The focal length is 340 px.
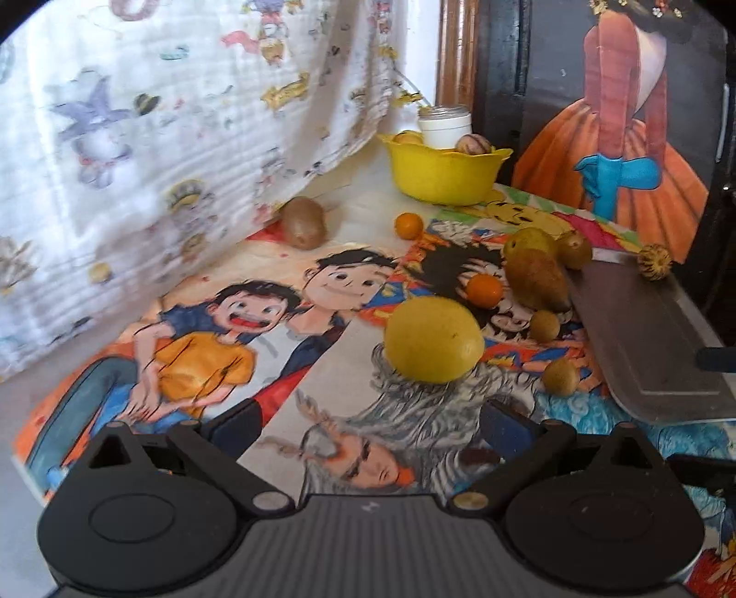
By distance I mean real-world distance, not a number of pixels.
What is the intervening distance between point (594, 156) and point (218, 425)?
945 millimetres

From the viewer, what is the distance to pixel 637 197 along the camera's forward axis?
657 mm

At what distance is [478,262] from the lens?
0.365m

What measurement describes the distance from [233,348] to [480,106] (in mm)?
824

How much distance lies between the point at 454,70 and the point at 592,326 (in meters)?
0.542

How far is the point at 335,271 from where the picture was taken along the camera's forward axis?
33.4 centimetres

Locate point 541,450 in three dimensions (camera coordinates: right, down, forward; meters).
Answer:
(0.044, 0.034, 0.075)

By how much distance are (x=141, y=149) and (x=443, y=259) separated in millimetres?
307

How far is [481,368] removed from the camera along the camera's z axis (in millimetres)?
231

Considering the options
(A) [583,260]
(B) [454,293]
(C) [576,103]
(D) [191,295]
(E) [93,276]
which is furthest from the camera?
(C) [576,103]

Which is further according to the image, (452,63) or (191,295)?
(452,63)

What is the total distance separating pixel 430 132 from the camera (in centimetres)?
45.0

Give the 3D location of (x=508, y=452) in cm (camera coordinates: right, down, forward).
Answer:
(4.9, 4.7, 10.7)

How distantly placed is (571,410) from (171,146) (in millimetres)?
319

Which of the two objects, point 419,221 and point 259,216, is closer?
point 259,216

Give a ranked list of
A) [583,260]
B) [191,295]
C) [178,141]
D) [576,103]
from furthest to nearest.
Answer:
[576,103]
[583,260]
[191,295]
[178,141]

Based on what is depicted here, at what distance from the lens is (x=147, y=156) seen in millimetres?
160

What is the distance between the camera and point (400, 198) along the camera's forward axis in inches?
20.59

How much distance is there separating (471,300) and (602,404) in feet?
0.469

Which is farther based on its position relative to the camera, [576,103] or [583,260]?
[576,103]

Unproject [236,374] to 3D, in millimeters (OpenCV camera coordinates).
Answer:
(-89, 37, 213)

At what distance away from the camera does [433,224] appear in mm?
447

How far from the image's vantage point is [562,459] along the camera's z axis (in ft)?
0.248
